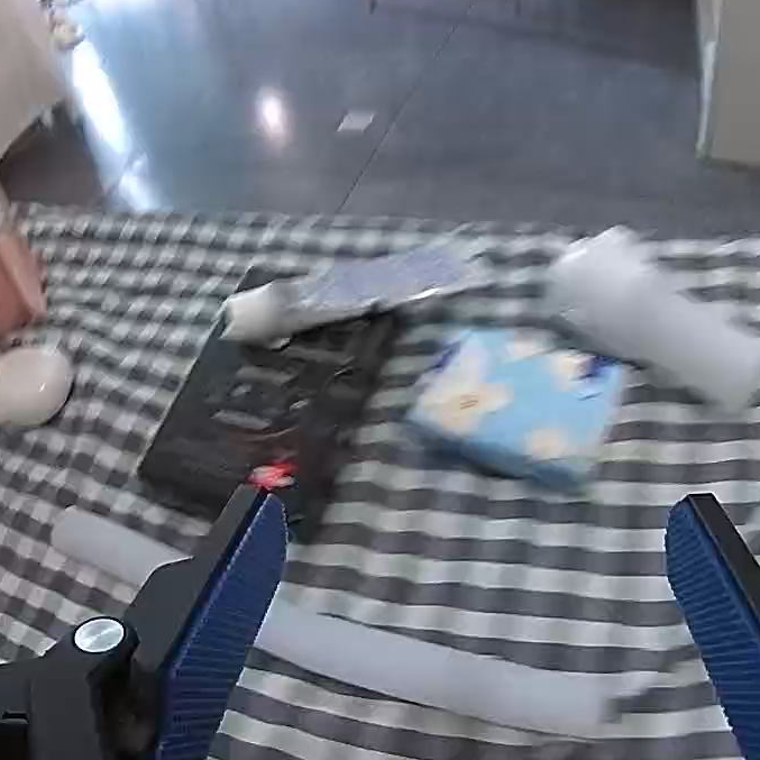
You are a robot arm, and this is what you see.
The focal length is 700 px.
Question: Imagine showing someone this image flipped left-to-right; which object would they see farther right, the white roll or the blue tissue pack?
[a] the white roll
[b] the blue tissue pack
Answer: [b] the blue tissue pack

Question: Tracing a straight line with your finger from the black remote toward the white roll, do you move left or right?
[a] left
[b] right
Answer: [b] right

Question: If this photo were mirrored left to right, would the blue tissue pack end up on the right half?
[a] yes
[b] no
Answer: [b] no

